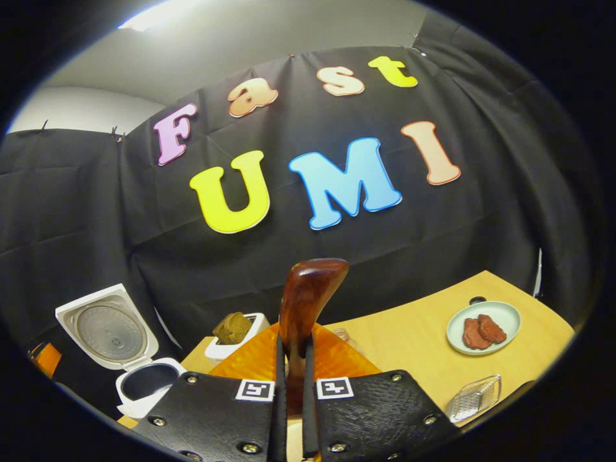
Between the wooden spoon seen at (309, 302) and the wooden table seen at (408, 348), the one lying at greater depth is the wooden table.
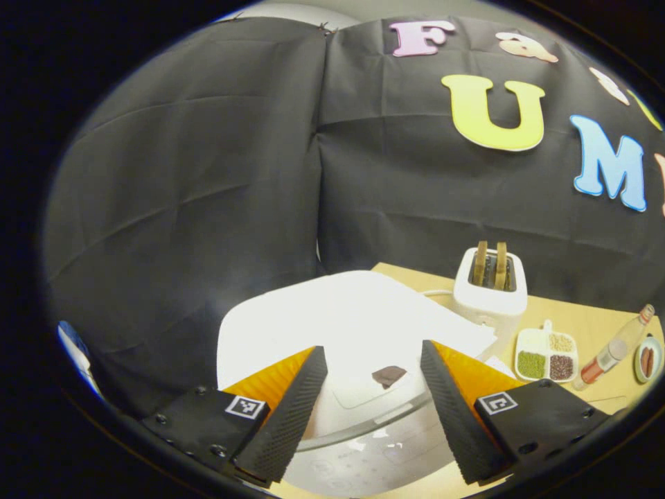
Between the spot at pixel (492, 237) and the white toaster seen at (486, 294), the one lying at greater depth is the spot at pixel (492, 237).
